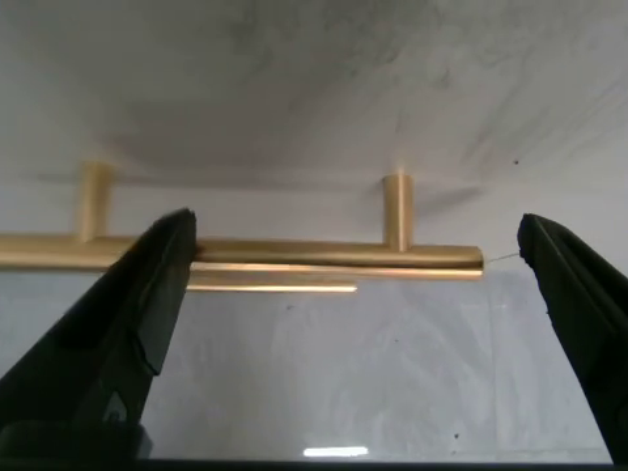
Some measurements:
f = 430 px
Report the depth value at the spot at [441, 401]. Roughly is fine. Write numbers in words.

Fifty-two centimetres.

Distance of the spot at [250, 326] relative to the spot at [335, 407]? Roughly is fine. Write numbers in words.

Fourteen centimetres.

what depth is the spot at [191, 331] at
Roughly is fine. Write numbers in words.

Fifty-one centimetres.

